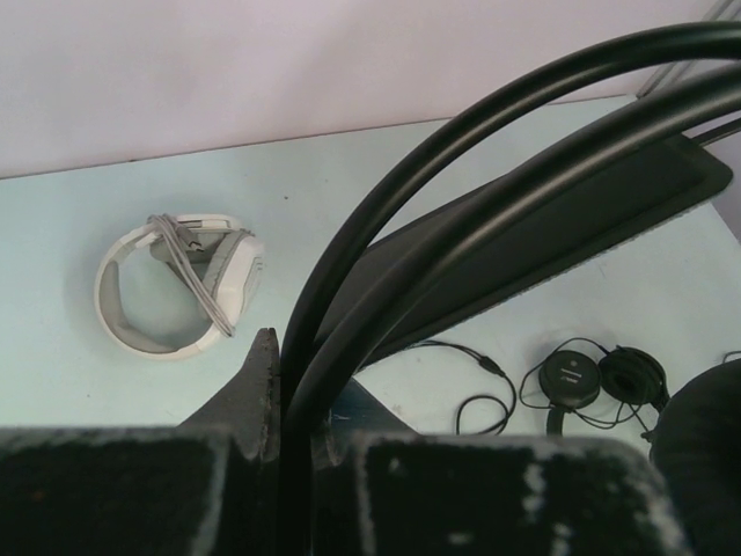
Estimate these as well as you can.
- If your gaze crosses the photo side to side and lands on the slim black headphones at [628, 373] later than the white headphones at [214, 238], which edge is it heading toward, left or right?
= right
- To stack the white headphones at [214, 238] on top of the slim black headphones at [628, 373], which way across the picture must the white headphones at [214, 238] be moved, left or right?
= right
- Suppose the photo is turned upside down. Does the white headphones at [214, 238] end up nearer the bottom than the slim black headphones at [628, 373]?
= yes
